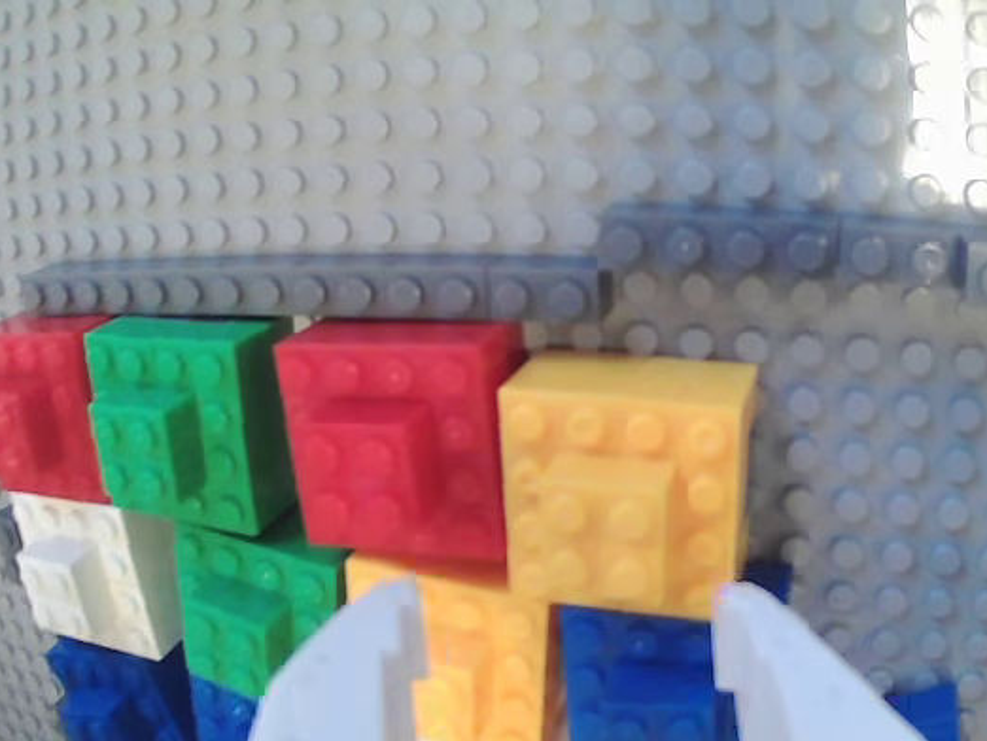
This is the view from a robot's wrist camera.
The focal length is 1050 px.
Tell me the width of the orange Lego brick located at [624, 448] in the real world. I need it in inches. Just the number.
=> 1.3
